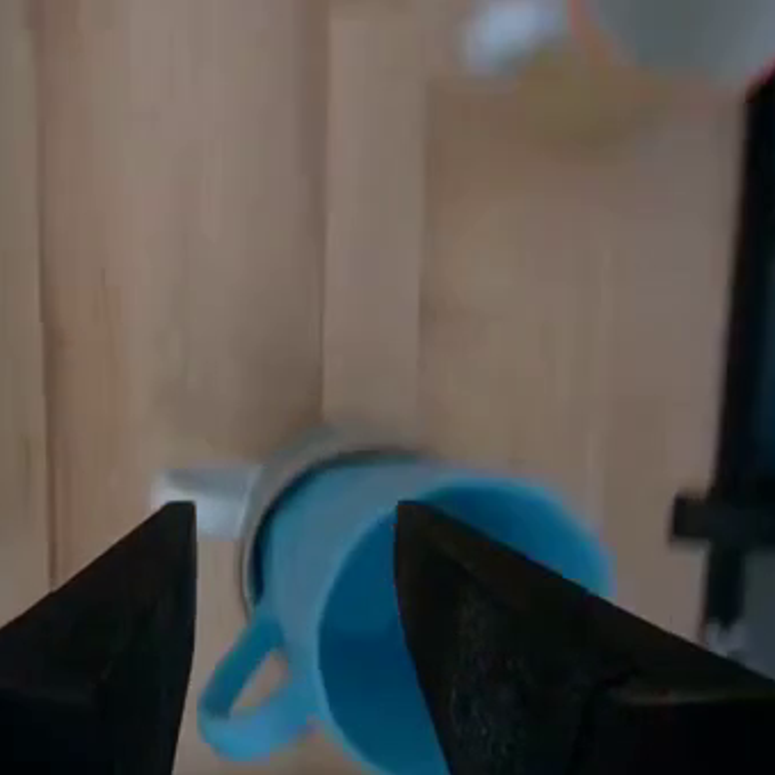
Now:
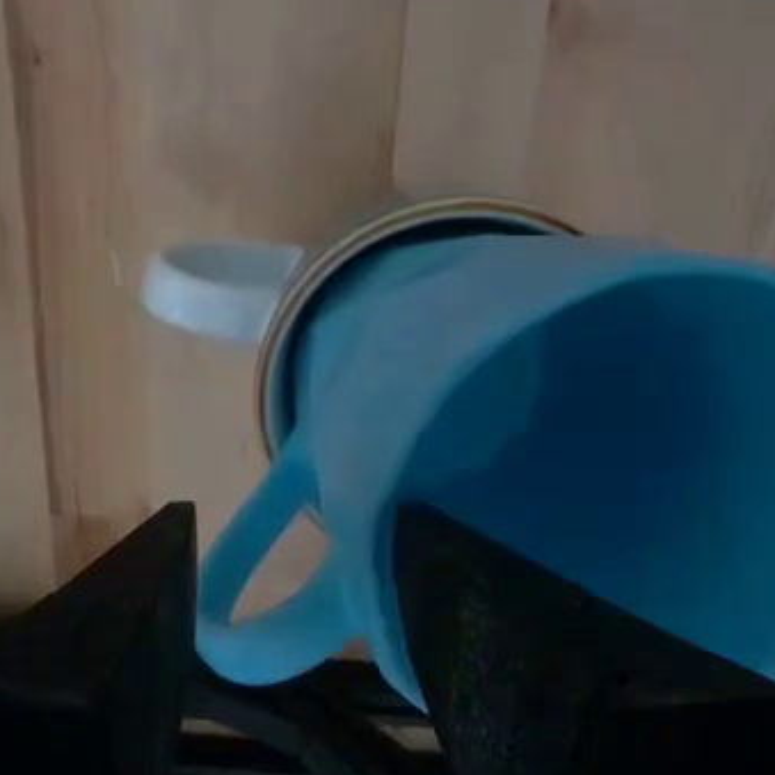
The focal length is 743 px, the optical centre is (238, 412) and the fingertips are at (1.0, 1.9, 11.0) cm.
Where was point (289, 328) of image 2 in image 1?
[257, 524]
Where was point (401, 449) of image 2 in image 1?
[327, 591]
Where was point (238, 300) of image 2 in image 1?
[219, 504]
